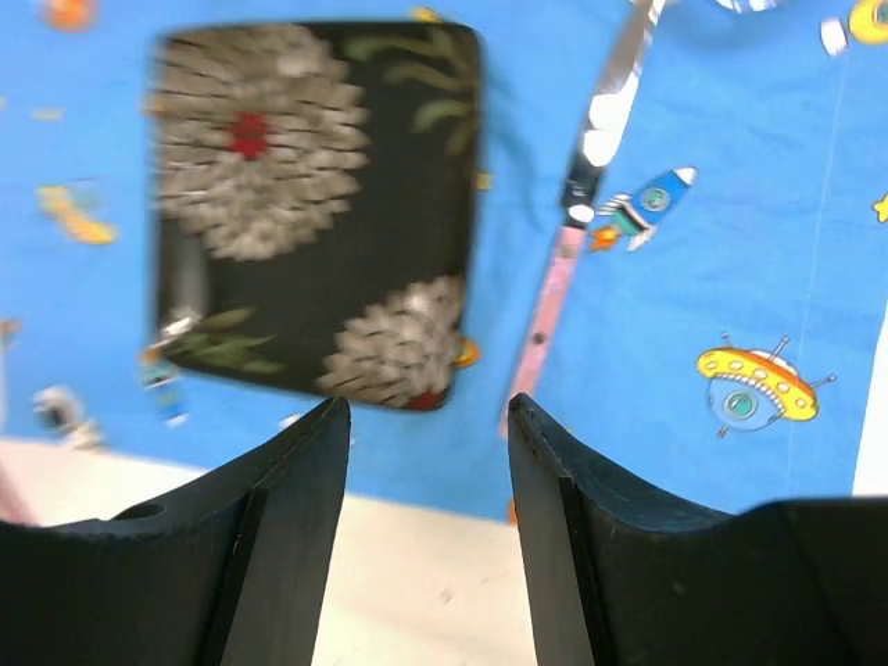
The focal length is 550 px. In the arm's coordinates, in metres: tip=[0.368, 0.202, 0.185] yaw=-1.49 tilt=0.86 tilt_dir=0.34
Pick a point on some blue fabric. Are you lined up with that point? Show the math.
Blue fabric: pixel (769, 253)
Where the gripper would land, going straight down: (520, 358)
Gap right in the image ≈ 0.117 m
Gap up in the image ≈ 0.050 m
Image right, in the arm's axes = (cos(yaw), sin(yaw)) = (cos(-1.49), sin(-1.49)) = (0.081, -0.997)
Image up, in the arm's axes = (-sin(yaw), cos(yaw)) = (0.997, 0.081)
Move = gap right · image right + gap up · image up = 0.117 · (0.081, -0.997) + 0.050 · (0.997, 0.081) = (0.059, -0.113) m
New position = tip + move = (0.368, 0.202) + (0.059, -0.113) = (0.427, 0.089) m
Distance to move = √(0.059² + (-0.113)²) = 0.127 m
Lined up (within 0.02 m)? 0.127 ≥ 0.02, so no
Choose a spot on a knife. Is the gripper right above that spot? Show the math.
Knife: pixel (605, 121)
Where the gripper would land, going straight down: (520, 358)
Gap right in the image ≈ 0.043 m
Gap up in the image ≈ 0.116 m
Image right, in the arm's axes = (cos(yaw), sin(yaw)) = (cos(-1.49), sin(-1.49)) = (0.081, -0.997)
Image up, in the arm's axes = (-sin(yaw), cos(yaw)) = (0.997, 0.081)
Move = gap right · image right + gap up · image up = 0.043 · (0.081, -0.997) + 0.116 · (0.997, 0.081) = (0.119, -0.033) m
New position = tip + move = (0.368, 0.202) + (0.119, -0.033) = (0.487, 0.169) m
Distance to move = √(0.119² + (-0.033)²) = 0.123 m
Lined up (within 0.02 m)? 0.123 ≥ 0.02, so no
